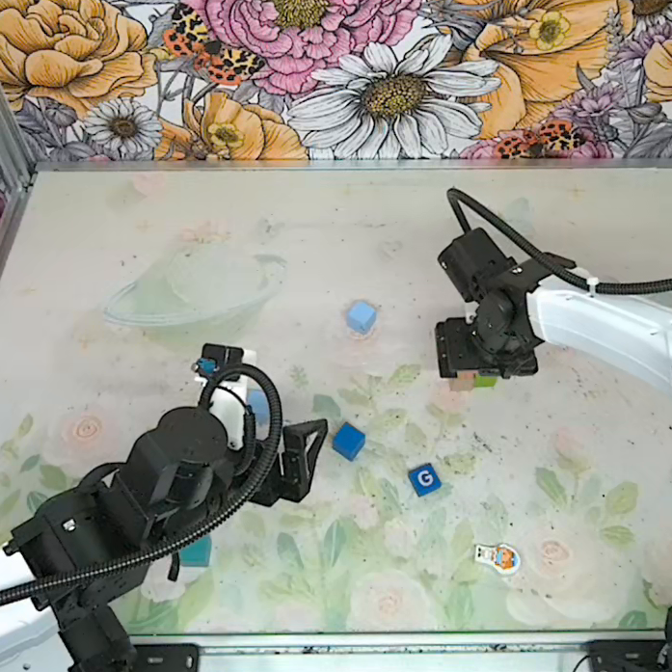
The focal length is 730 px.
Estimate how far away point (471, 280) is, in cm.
76.8
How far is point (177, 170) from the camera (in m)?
1.262
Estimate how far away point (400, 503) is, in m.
0.878
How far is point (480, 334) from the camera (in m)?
0.810
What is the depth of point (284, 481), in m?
0.673
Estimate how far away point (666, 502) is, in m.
0.879
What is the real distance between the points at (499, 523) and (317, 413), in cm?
25.9
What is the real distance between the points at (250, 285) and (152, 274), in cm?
15.0
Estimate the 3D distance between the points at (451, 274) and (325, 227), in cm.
37.7
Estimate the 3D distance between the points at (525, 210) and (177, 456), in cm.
79.4
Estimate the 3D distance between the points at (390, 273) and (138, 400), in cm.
41.3
